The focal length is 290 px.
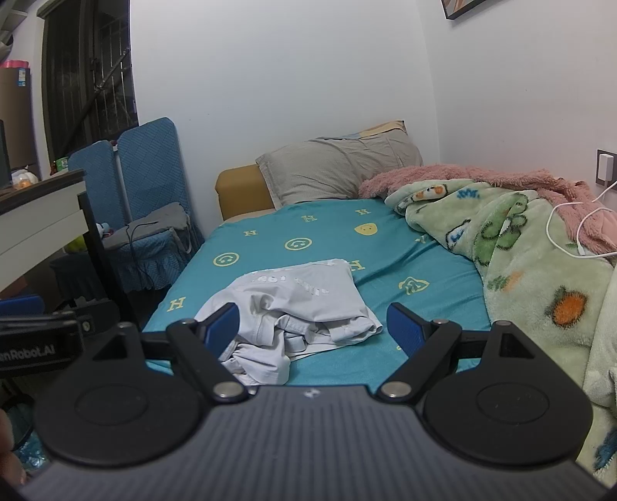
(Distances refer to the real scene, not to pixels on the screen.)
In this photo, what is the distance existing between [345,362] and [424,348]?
294mm

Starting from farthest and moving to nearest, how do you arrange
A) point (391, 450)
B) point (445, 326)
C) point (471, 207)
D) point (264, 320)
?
point (471, 207) → point (264, 320) → point (445, 326) → point (391, 450)

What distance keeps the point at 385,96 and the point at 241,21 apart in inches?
32.44

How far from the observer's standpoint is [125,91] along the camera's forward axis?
1244 mm

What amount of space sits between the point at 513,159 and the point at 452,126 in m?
0.432

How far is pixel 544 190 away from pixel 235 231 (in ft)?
2.836

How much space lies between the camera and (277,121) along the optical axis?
128.5cm

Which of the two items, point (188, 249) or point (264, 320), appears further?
point (188, 249)

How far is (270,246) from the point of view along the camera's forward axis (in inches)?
29.09

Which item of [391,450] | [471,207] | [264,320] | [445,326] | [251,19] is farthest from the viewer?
[251,19]

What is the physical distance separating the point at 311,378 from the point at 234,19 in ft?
5.086

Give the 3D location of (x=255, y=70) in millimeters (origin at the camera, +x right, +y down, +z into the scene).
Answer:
(-285, -826, 1200)

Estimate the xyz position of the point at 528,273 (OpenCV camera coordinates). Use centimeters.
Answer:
(31.4, 4.7, 33.4)

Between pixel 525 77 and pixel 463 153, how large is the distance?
530mm

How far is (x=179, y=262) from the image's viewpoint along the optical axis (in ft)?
3.586

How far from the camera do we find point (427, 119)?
1.276m

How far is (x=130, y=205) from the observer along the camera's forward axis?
129.7 cm

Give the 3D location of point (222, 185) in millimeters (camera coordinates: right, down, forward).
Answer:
(-415, -252, 1250)

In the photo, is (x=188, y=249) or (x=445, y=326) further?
(x=188, y=249)

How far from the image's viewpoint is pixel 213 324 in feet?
0.343

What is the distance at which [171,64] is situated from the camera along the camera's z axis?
117.0 centimetres

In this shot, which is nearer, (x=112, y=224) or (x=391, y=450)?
(x=391, y=450)

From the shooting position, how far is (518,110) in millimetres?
686
